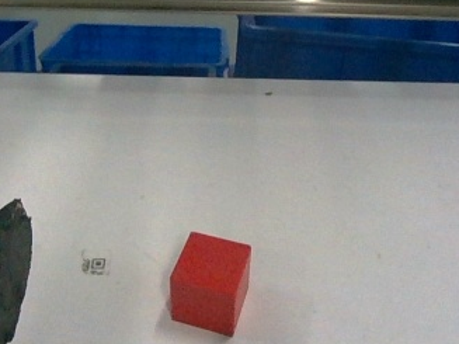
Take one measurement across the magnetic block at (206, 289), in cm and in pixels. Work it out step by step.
Physical span ≈ 4.8 cm
Edge pixels: (196, 326), (221, 238)
Span in the image = sqrt((221 - 196)^2 + (326 - 238)^2) = 91 px
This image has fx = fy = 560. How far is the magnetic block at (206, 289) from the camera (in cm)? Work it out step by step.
Distance from the camera = focal length * physical span / span in the image = 560 * 4.8 / 91 = 29.5 cm
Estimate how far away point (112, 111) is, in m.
0.491
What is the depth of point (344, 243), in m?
0.358
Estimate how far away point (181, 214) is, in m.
0.378
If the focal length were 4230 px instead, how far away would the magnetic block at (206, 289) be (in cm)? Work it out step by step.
Distance from the camera = focal length * physical span / span in the image = 4230 * 4.8 / 91 = 223.1 cm
